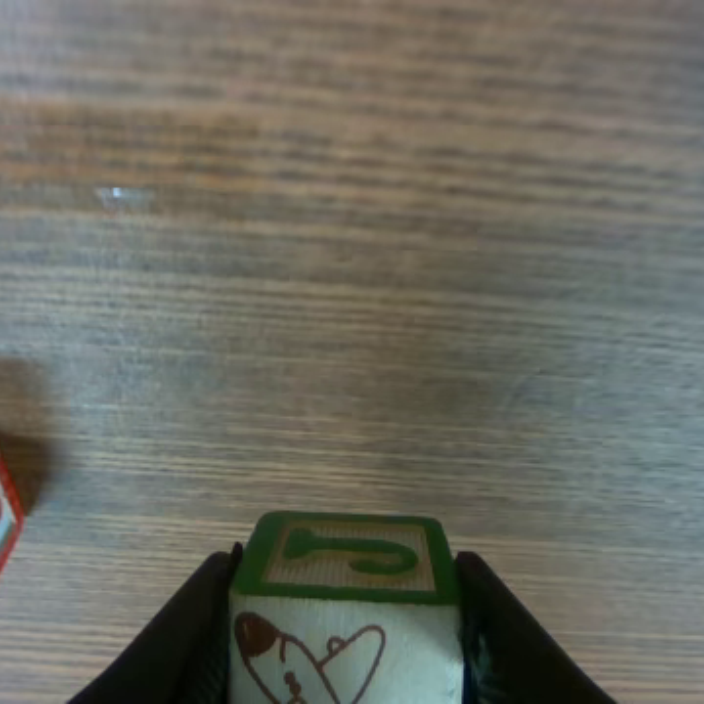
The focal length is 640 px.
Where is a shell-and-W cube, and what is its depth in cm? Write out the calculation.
Pixel: (345, 603)
Opposite edges: (231, 608), (458, 608)
Apparent span = 458 - 231 = 227 px
Physical span: about 2.9 cm
Depth = focal length * physical span / apparent span = 640 * 2.9 / 227 = 8.2 cm
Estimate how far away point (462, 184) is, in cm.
10.0
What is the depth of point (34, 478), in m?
0.14
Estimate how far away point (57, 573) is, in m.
0.16
